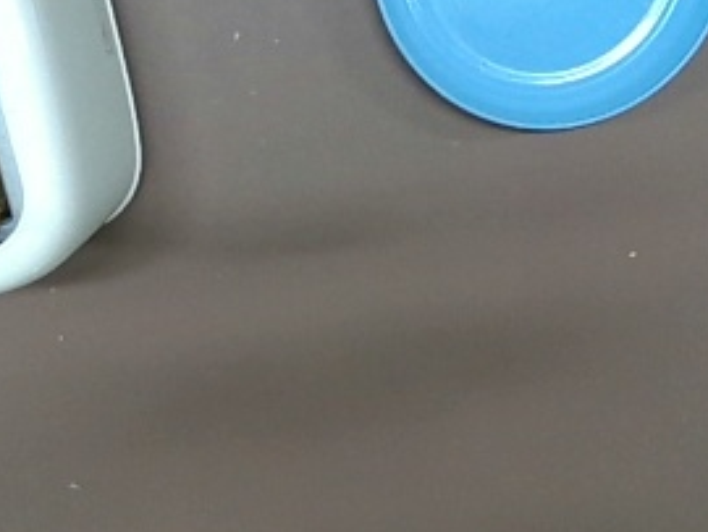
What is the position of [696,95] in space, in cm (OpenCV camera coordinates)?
(19.9, -10.0, 59.3)

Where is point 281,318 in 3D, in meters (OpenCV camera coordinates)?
(-0.044, 0.032, 0.624)

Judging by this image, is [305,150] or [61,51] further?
[305,150]

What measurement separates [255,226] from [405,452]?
17.4 centimetres

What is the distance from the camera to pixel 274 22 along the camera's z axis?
57.5 centimetres

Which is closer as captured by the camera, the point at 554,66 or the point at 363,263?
the point at 554,66

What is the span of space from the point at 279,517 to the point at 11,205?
308mm

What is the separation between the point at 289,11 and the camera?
0.574 metres

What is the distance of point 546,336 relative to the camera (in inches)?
24.85

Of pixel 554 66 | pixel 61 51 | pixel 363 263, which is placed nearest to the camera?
pixel 61 51

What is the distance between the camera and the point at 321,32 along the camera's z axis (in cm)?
57.8

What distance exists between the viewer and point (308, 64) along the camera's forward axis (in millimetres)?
582

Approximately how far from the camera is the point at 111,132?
0.511 metres

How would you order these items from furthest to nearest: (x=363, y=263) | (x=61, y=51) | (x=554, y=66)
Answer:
(x=363, y=263), (x=554, y=66), (x=61, y=51)

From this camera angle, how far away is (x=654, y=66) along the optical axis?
1.870 ft

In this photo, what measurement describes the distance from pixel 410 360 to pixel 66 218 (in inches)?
10.17

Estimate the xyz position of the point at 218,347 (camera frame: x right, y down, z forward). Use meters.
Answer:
(-0.084, 0.050, 0.628)

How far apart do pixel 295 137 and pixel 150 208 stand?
9.6 cm

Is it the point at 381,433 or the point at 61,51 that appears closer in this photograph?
the point at 61,51

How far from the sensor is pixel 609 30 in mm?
572

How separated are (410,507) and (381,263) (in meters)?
0.164

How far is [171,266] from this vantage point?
24.13 inches

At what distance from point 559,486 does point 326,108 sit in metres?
0.285
